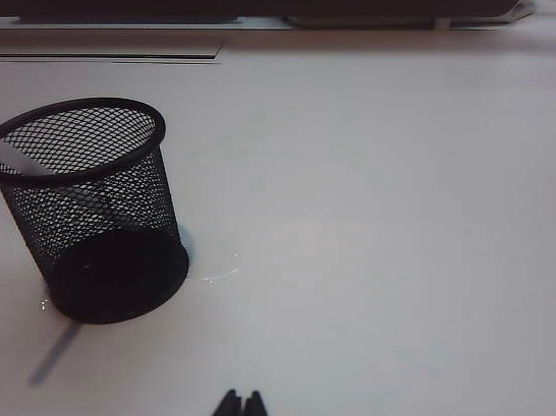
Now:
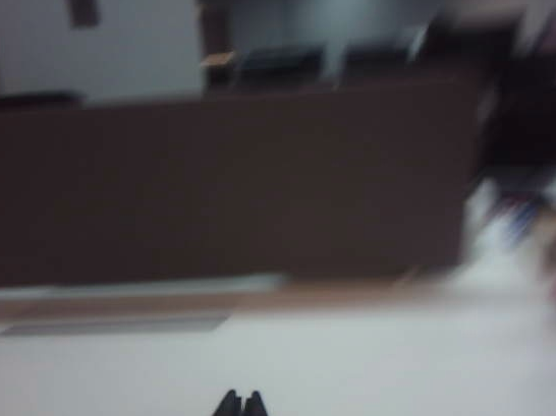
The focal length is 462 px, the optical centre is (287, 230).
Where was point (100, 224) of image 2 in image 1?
out of view
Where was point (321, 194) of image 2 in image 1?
out of view
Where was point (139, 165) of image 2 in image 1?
out of view
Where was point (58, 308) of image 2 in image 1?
[4, 47]
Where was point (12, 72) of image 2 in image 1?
out of view
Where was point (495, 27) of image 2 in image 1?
out of view
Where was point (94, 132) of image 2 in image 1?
out of view
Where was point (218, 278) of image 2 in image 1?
[199, 28]
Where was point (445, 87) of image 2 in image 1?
out of view
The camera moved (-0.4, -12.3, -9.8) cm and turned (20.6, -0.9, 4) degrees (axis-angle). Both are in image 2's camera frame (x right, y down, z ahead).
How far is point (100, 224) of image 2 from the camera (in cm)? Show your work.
In image 1: out of view, so can't triangulate
Depth by eye: about 86.0 cm
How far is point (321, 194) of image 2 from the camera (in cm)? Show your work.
In image 1: out of view, so can't triangulate
Depth by eye: about 82.4 cm
